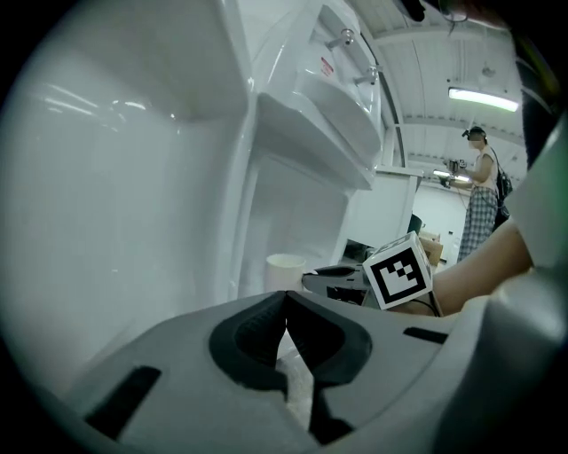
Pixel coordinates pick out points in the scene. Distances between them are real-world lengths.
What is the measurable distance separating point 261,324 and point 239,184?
10.0 centimetres

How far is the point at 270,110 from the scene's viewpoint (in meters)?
0.096

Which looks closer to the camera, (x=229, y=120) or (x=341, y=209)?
(x=229, y=120)

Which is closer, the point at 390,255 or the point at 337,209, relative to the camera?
the point at 390,255

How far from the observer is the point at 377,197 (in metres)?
0.875

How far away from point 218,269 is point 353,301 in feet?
0.607

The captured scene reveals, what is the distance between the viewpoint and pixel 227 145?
78 millimetres

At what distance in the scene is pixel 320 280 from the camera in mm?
207

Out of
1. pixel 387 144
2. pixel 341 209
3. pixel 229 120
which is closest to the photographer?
pixel 229 120

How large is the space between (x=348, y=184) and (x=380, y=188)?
0.862m

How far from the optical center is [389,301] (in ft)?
0.403

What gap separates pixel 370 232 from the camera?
0.906m

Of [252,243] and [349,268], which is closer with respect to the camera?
[349,268]

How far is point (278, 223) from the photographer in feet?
1.250

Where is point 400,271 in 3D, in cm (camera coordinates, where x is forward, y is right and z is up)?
(11.9, 13.1, -5.1)

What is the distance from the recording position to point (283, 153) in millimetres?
153

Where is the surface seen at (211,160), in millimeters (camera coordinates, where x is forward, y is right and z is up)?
(78, -49, 44)

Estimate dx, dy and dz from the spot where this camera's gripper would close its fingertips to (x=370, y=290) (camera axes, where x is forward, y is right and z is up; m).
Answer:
(0.038, 0.104, -0.030)

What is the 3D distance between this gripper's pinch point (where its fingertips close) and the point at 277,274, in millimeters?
128

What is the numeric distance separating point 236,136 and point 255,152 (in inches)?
1.98

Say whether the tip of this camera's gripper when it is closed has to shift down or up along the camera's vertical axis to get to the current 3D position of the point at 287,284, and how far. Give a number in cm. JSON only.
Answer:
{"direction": "down", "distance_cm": 5.1}

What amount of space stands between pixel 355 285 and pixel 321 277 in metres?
0.059

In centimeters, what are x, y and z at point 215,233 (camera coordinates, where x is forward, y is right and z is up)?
(9.0, -5.0, -0.5)

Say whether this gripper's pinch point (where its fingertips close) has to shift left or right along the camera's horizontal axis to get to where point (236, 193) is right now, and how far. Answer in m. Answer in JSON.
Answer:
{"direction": "left", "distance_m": 0.045}

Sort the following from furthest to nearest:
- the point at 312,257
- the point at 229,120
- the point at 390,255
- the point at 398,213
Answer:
the point at 398,213 > the point at 312,257 > the point at 390,255 > the point at 229,120

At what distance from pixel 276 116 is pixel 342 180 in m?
0.179

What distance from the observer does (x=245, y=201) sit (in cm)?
13.8
